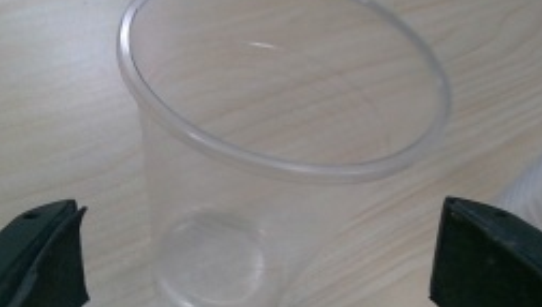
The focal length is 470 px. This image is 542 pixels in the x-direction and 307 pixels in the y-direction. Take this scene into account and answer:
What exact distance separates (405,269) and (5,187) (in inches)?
6.22

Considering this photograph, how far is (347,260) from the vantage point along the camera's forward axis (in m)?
0.184

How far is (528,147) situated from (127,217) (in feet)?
0.693

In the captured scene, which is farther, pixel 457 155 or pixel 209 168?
pixel 457 155

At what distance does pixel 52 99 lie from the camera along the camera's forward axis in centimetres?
20.2

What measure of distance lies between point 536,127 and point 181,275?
0.720ft

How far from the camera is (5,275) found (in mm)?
63

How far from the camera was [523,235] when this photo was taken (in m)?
0.083

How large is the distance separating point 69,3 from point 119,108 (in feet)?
0.290

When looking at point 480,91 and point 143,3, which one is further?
point 480,91

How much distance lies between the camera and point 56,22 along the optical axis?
240mm

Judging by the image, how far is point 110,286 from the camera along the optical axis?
0.151 m

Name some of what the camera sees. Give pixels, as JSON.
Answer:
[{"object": "single see-through cup", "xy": [274, 164]}]

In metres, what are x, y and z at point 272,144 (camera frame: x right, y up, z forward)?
(0.000, 0.004, 0.217)

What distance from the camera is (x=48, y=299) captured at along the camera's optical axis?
73 mm

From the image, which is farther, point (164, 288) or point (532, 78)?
point (532, 78)

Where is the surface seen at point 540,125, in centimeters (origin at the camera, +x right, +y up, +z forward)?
(14.8, 1.4, 28.0)

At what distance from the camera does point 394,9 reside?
335mm
